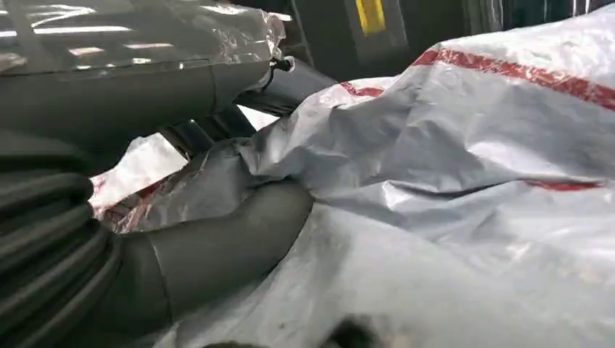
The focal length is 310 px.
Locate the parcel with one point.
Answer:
(450,182)

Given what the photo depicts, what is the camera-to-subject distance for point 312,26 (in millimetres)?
296
